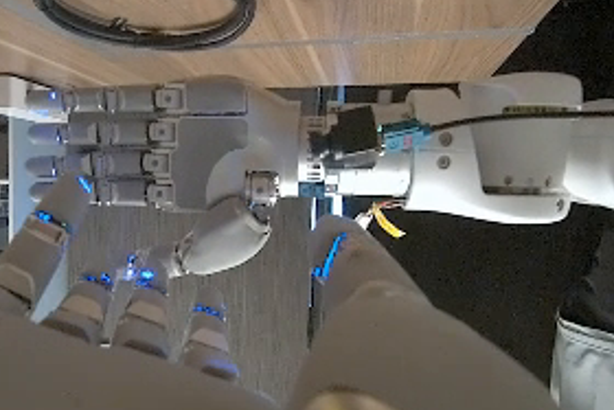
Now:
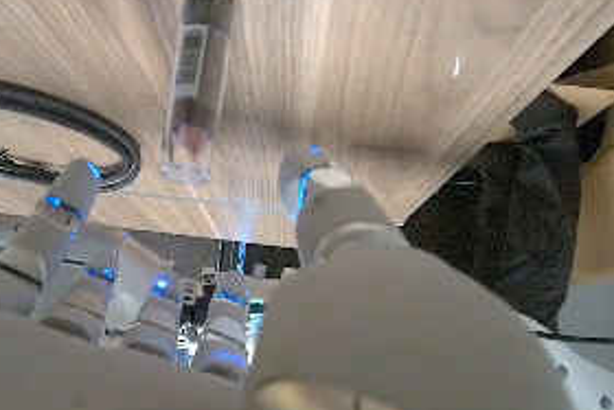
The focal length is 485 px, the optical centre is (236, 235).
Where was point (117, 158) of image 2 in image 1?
[230, 7]
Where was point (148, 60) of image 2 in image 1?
out of view
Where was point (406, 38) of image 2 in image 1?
out of view
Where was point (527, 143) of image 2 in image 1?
out of view
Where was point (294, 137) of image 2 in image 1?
out of view
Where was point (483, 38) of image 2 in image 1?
out of view
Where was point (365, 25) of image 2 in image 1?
out of view
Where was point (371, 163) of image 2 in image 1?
out of view
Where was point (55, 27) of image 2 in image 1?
out of view
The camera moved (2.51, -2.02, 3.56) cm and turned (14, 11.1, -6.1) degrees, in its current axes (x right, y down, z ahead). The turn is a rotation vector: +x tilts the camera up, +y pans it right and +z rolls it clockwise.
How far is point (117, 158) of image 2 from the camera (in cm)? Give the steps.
Match in image 1: (230, 7)
Lens distortion: small, but non-square pixels can throw off triangulation
Depth ≈ 42.2 cm
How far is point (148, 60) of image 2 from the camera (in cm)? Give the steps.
Match in image 1: out of view, so can't triangulate
Depth ≈ 25.7 cm
